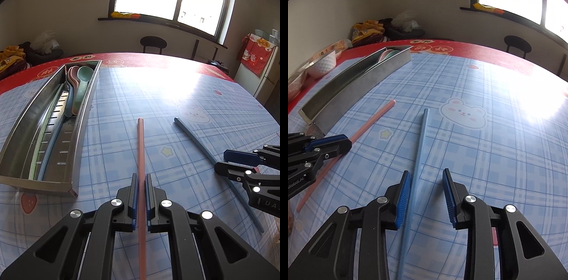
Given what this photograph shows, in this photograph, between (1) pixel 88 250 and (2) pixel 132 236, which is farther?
(2) pixel 132 236

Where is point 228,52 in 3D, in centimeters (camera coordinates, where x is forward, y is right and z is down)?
(120.6, 119.8, -120.0)

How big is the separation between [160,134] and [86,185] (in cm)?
11.1

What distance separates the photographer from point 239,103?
31.3 centimetres

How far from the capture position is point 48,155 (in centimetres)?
13.1

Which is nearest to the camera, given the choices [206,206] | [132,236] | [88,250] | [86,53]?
[88,250]

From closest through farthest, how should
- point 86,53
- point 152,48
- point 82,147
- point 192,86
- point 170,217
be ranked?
point 170,217
point 82,147
point 192,86
point 86,53
point 152,48

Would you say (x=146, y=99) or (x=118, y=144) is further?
(x=146, y=99)

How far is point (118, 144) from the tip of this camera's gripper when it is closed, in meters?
0.05

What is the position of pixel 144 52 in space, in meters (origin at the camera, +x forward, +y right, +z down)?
(1.036, 0.041, -0.807)

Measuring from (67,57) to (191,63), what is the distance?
3.374 ft

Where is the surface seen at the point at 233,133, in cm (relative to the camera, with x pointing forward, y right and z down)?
(20.6, 17.5, -1.4)

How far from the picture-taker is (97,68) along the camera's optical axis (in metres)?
0.22

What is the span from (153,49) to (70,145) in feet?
4.25

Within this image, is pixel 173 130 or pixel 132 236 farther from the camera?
pixel 173 130

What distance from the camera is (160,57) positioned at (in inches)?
18.63

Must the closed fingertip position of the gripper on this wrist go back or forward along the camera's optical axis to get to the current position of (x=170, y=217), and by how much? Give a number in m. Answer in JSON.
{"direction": "back", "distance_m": 0.064}

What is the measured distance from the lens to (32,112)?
0.454 feet

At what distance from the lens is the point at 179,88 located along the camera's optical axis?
0.28m

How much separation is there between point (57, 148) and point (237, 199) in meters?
0.23

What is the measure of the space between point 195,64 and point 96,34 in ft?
2.93

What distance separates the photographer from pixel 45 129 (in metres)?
0.16

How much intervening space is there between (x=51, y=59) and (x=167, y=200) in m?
1.07

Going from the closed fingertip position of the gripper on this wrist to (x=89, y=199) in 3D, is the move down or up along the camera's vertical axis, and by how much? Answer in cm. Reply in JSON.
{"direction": "down", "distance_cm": 1.8}

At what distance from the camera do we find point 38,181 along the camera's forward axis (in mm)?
74

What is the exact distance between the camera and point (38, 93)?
14.9 cm

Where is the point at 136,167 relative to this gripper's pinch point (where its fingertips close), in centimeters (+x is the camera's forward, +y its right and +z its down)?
(1.1, -0.5, -0.9)
